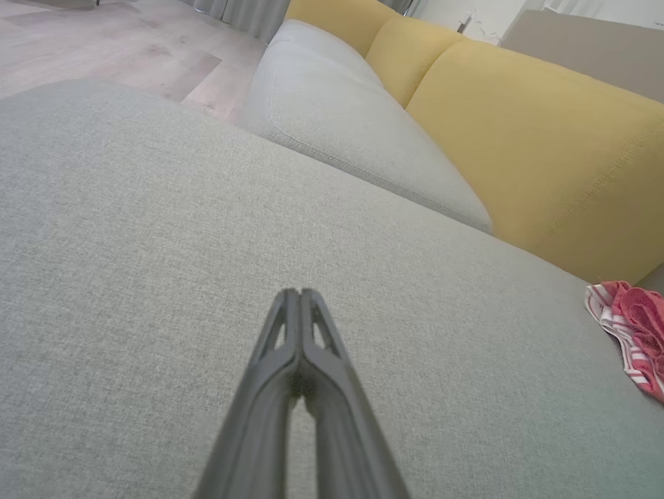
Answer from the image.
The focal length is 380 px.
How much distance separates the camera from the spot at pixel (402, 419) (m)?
Maybe 0.237 meters.

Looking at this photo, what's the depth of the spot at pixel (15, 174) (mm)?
The depth is 234 millimeters.

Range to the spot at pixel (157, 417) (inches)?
It's roughly 6.7 inches from the lens.

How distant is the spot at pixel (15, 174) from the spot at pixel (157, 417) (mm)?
The distance is about 198 millimeters.

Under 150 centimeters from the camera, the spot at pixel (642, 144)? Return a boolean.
true

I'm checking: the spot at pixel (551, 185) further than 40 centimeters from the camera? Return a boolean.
true

